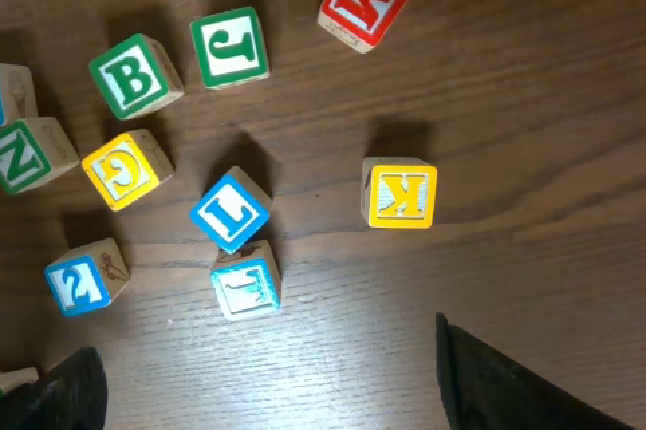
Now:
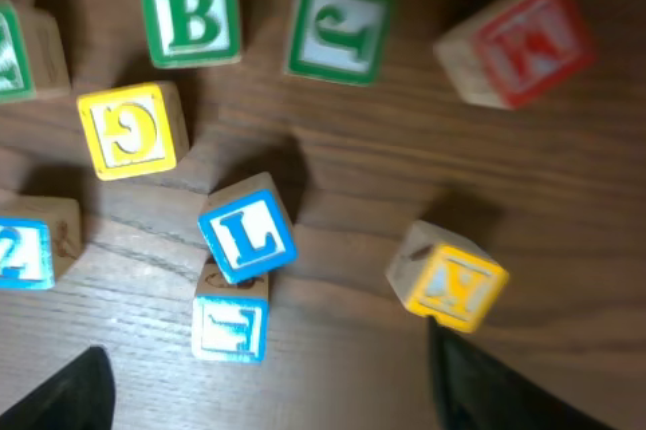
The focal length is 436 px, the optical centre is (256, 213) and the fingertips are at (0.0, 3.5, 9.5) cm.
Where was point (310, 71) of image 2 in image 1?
[221, 82]
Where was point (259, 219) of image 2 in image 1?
[231, 198]
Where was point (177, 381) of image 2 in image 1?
[236, 355]
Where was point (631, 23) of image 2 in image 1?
out of view
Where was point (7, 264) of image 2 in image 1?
[76, 295]
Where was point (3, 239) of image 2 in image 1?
[68, 277]
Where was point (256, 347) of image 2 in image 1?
[270, 297]
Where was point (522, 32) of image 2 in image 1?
out of view
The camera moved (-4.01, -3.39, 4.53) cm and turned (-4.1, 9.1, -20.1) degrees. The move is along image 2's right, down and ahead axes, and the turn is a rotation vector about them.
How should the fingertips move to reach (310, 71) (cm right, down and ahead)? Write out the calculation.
Match in image 1: (221, 82)
Lens distortion: small
Corrected for the turn = (221, 82) rotated by (4.1, -9.1, 20.1) degrees = (205, 29)
Shift in x = 205 − 310 = -105 px
Pixels from centre = 205 − 256 = -51 px
Depth = (focal length × move right − pixels from centre × move ahead) / shift = (436 × (-4.01) − (-51) × 4.53) / (-105) = (-1748.36 − (-231.03)) / (-105) = -1517.33 / (-105) = 14.5 cm
Right of the camera = (x − centre x) × depth / focal length = (310 − 256) × 14.5 / 436 = 1.8 cm
Down from the camera = (y − centre y) × depth / focal length = (71 − 213) × 14.5 / 436 = -4.7 cm
Offset = (right, down, depth) − fingertips = (1.8, -4.7, 14.5) − (0.0, 3.5, 9.5) = (1.8, -8.2, 5.0) cm
Between the fingers? no
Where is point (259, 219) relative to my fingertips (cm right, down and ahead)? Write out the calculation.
Match in image 1: (231, 198)
Lens distortion: small
Corrected for the turn = (231, 198) rotated by (4.1, -9.1, 20.1) degrees = (174, 146)
Shift in x = 174 − 259 = -85 px
Pixels from centre = 174 − 256 = -82 px
Depth = (focal length × move right − pixels from centre × move ahead) / shift = (436 × (-4.01) − (-82) × 4.53) / (-85) = (-1748.36 − (-371.46)) / (-85) = -1376.9 / (-85) = 16.2 cm
Right of the camera = (x − centre x) × depth / focal length = (259 − 256) × 16.2 / 436 = 0.1 cm
Down from the camera = (y − centre y) × depth / focal length = (219 − 213) × 16.2 / 436 = 0.2 cm
Offset = (right, down, depth) − fingertips = (0.1, 0.2, 16.2) − (0.0, 3.5, 9.5) = (0.1, -3.3, 6.7) cm
Between the fingers? no
